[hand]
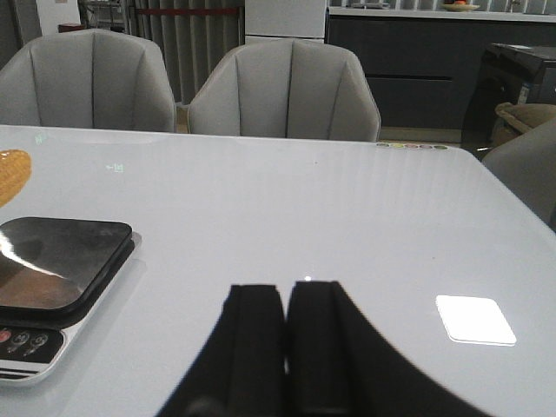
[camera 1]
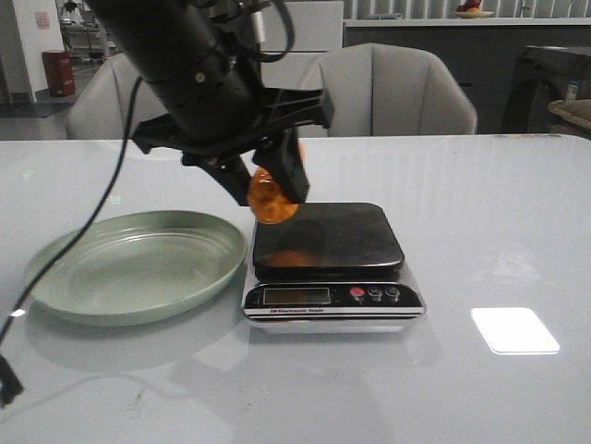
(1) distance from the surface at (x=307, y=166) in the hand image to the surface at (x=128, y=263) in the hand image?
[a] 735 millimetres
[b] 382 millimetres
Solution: b
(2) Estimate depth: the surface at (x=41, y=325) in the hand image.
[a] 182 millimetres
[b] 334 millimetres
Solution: b
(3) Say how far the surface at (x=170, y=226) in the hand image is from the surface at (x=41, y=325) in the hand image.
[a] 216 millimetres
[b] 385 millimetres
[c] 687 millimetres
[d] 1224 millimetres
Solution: a
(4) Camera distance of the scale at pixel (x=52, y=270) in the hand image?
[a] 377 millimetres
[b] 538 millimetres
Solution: a
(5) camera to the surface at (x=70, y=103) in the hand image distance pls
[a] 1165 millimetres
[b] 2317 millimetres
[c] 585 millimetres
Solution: a
